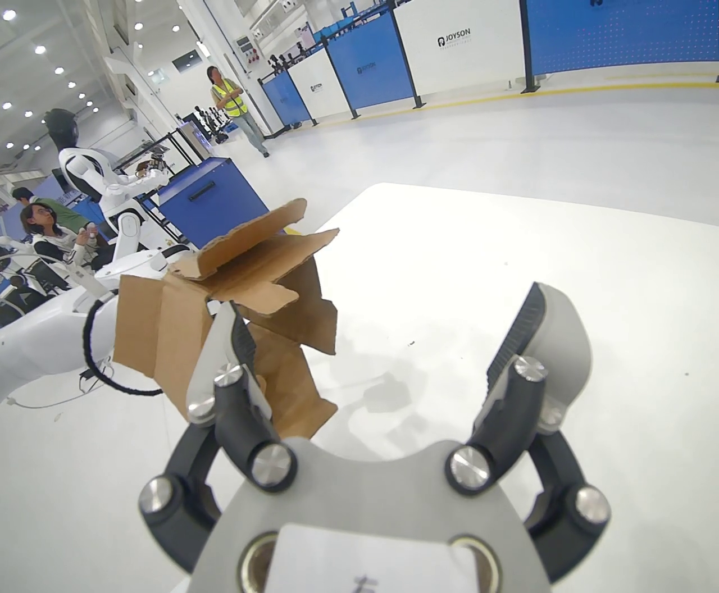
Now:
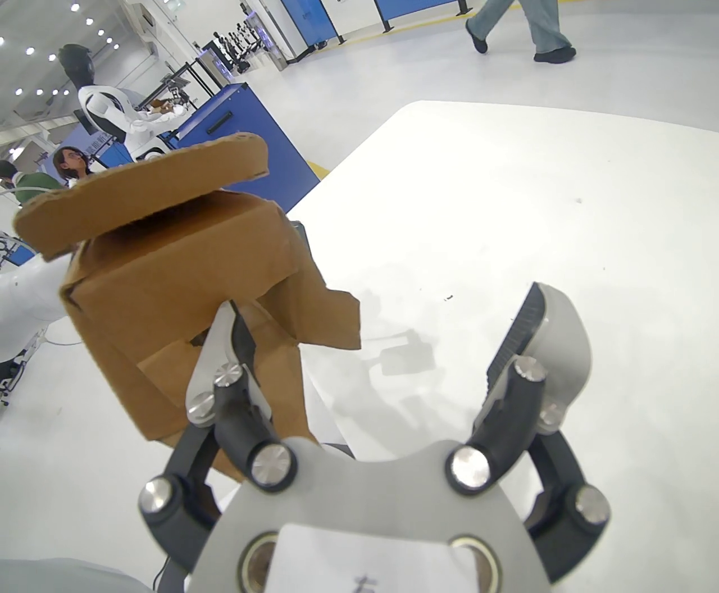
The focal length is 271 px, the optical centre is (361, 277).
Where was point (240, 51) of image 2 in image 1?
[219, 124]
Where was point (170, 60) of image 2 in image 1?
[149, 127]
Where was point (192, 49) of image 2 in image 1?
[173, 119]
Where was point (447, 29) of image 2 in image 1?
[406, 119]
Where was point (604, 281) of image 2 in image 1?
hidden
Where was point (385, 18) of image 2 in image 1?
[352, 107]
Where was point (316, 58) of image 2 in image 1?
[292, 136]
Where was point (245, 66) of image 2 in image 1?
[223, 137]
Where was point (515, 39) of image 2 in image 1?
[460, 129]
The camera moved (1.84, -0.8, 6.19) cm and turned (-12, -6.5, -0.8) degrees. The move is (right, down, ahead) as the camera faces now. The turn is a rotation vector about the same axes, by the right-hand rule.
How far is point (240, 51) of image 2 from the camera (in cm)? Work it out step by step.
Same point in image 1: (219, 124)
Lens distortion: too large to triangulate
Estimated depth ≈ 484.3 cm
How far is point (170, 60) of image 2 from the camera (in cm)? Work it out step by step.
Same point in image 1: (149, 127)
Lens distortion: too large to triangulate
Estimated depth ≈ 466.3 cm
